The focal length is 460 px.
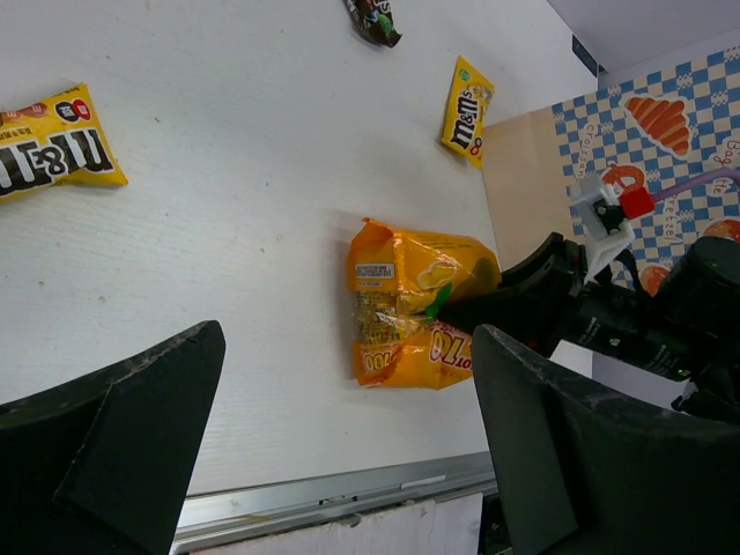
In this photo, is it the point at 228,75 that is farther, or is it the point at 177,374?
the point at 228,75

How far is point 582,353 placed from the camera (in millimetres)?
764

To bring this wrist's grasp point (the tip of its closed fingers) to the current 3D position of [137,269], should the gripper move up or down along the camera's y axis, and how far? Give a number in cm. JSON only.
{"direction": "up", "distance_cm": 2.5}

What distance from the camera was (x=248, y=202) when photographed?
0.367 metres

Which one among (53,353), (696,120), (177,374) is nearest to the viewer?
(177,374)

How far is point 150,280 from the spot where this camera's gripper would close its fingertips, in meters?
0.219

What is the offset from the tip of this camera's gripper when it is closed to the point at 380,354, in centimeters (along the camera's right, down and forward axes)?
(2.3, 4.8, 25.5)

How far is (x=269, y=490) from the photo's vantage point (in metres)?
0.372

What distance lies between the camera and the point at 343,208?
433 mm

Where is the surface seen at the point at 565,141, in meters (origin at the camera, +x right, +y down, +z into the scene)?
(0.229, -0.157, 0.505)

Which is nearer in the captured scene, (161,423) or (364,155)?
(161,423)

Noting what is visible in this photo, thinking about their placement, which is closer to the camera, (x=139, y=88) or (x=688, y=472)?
(x=688, y=472)

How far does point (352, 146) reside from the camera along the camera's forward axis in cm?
44.3

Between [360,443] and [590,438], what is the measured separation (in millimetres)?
389

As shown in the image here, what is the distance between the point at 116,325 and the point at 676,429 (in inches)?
12.44

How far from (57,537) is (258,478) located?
1.028 feet

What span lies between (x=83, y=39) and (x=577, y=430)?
1.173 feet

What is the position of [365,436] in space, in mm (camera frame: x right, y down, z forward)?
(5, 150, 441)

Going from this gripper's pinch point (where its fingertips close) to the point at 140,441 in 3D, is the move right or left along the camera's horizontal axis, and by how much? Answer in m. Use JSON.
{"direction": "left", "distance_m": 0.042}

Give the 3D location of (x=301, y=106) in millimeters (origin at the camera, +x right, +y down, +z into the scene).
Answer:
(-54, -156, 404)

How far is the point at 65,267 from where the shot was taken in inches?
11.10

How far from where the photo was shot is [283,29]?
395 millimetres

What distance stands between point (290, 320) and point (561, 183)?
0.350 m

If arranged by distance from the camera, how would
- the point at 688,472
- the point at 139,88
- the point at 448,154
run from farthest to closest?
the point at 448,154, the point at 139,88, the point at 688,472

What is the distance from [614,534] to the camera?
69 mm

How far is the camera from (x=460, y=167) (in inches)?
21.92

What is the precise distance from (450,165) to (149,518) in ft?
1.664
